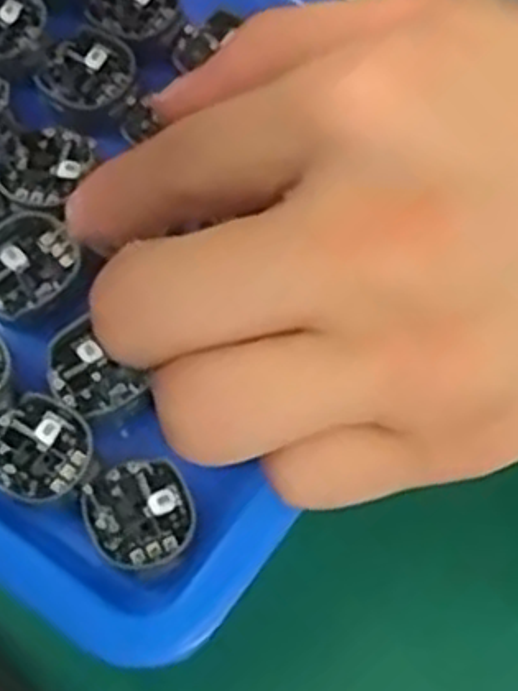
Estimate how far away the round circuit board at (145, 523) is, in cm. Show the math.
Edges: (82, 516), (196, 516)
Physical size ≈ 2.7 cm
Size in pixels = 196 − 82 = 114 px
Focal length ≈ 1030 px
Distance = focal length × physical size ÷ size in pixels = 1030 × 2.7 ÷ 114 = 24.4 cm
